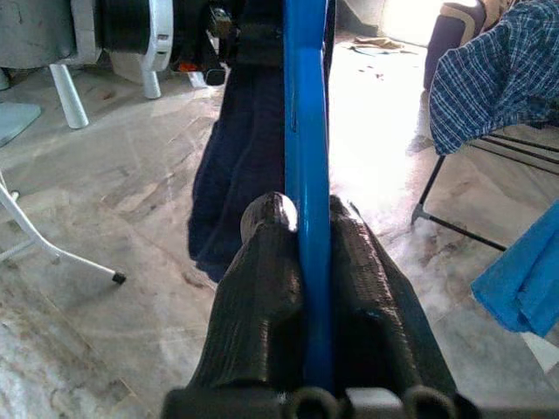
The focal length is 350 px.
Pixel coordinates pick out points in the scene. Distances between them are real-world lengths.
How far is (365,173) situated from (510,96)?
0.80 m

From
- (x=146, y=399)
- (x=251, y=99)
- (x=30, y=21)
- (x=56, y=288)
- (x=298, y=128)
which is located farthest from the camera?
(x=56, y=288)

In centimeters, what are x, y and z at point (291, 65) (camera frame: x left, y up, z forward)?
(-0.3, 3.4, 8.7)

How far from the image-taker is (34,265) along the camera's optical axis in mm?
970

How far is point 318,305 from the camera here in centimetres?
6.6

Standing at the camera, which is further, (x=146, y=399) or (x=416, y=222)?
(x=416, y=222)

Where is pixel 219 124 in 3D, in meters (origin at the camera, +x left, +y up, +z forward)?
(0.033, 0.045, 0.202)

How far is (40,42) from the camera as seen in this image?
0.15 meters

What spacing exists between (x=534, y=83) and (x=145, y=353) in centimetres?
92.2

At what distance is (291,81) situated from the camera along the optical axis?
89 millimetres

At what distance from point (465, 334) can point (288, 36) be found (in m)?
0.99

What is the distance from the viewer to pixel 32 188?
3.990 ft

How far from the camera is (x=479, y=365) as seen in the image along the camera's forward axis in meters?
0.83

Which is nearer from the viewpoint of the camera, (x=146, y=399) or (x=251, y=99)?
(x=251, y=99)

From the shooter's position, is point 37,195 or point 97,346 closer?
point 97,346

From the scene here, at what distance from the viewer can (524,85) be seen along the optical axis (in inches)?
22.45

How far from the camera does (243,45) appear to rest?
0.571 feet

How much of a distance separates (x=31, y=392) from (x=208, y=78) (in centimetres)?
86.5

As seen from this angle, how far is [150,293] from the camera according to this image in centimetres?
91.8

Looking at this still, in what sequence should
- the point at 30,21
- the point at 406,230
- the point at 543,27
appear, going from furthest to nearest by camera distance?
the point at 406,230, the point at 543,27, the point at 30,21

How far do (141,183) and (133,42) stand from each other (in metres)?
1.15

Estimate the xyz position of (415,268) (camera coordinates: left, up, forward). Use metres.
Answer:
(-0.400, -0.186, 1.036)

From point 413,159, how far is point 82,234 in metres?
1.25
